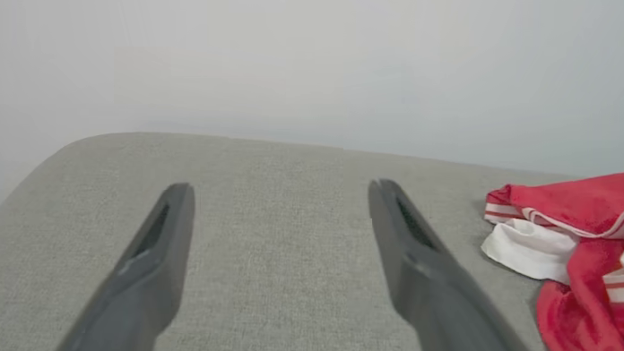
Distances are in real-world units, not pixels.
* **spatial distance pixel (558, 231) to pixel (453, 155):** 32.5 cm.
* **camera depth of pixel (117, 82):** 60.4 cm.
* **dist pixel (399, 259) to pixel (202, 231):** 30.6 cm.
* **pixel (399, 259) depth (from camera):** 8.3 cm.
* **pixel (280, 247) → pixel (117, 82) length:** 40.0 cm.
